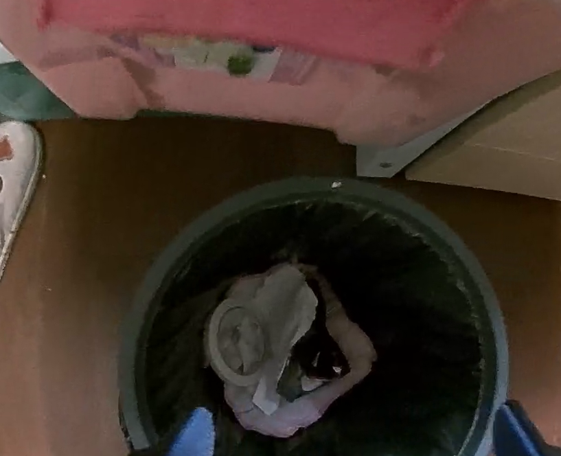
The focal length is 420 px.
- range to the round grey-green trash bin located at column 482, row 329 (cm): 27.7
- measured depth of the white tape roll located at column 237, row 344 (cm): 46.2
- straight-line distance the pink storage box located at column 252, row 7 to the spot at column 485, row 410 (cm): 29.7
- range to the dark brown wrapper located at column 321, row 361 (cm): 47.0
